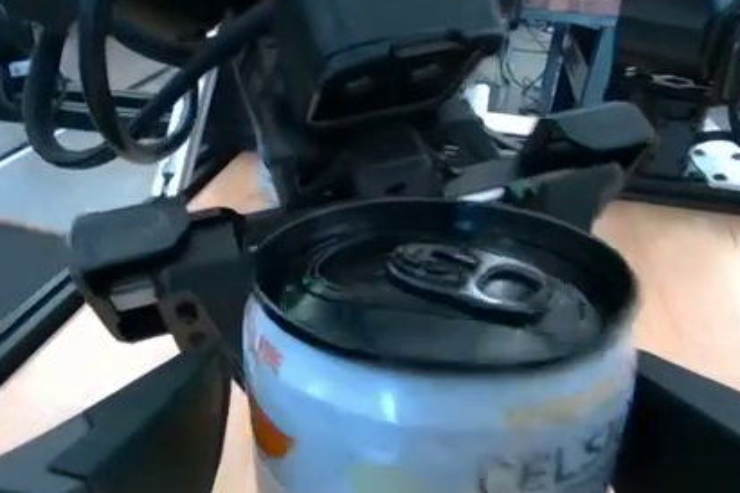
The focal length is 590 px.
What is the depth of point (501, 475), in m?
0.070
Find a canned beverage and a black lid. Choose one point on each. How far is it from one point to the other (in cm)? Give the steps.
Canned beverage: at (454, 479), depth ≈ 7.0 cm
Black lid: at (422, 281), depth ≈ 8.4 cm
Difference in the image plane ≈ 2.4 cm
Depth difference = 8.4 - 7.0 = 1.4 cm
Total distance = √(difference in the image plane² + depth difference²) = √(2.4² + 1.4²) = 2.8 cm
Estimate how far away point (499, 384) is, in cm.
6.8
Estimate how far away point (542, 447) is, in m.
0.070
